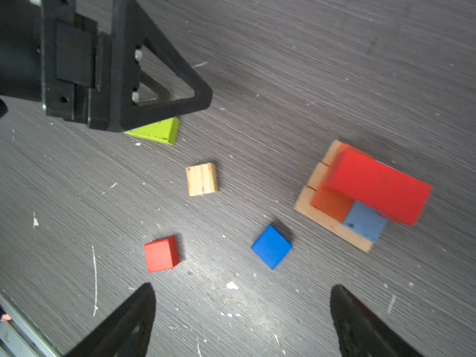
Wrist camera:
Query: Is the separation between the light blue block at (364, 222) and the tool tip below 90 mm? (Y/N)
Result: N
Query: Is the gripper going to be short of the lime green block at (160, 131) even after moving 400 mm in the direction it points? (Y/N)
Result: N
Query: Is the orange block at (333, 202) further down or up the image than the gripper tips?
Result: The orange block at (333, 202) is further up in the image.
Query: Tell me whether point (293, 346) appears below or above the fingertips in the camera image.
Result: Point (293, 346) appears below the fingertips in the camera image.
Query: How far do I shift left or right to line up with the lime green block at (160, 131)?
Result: The horizontal offset in the image from the tool tip to the lime green block at (160, 131) is 93 mm to the left.
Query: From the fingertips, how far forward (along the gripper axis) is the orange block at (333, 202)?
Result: Ignoring sideways offset, the orange block at (333, 202) is ahead of the fingertips along the tool axis by 82 mm.
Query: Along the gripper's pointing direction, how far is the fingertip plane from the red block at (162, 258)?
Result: To be level with the red block at (162, 258), the gripper must still advance 99 mm.
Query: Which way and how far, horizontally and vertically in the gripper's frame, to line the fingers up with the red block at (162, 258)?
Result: The in-plane displacement from the gripper axis to the red block at (162, 258) amounts to 87 mm to the left and 84 mm down.
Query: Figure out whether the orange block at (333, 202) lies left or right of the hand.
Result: Measured against the claw, the orange block at (333, 202) lies right.
